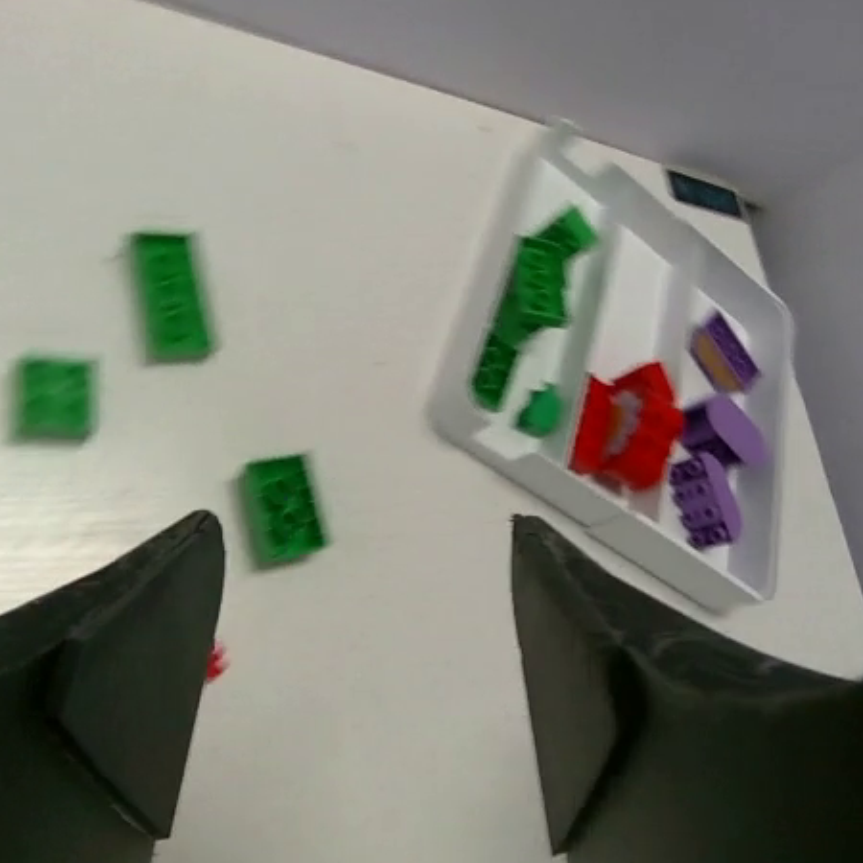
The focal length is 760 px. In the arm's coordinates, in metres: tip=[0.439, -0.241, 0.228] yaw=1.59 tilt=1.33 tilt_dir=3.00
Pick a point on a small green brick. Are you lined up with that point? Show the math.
Small green brick: at (54, 409)
Spot straight below the gripper: (109, 650)
Gap right in the image ~ -0.040 m
Gap up in the image ~ 0.093 m
Image right, in the arm's axes = (cos(yaw), sin(yaw)) = (cos(1.59), sin(1.59)) = (-0.019, 1.000)
Image up, in the arm's axes = (-sin(yaw), cos(yaw)) = (-1.000, -0.019)
Move = gap right * image right + gap up * image up = -0.040 * (-0.019, 1.000) + 0.093 * (-1.000, -0.019) = (-0.092, -0.042) m
Target = tip + move = (0.439, -0.241) + (-0.092, -0.042) = (0.347, -0.283) m
Length of the move = sqrt((-0.092)**2 + (-0.042)**2) = 0.101 m
Lined up (within 0.02 m)? 0.101 >= 0.02, so no
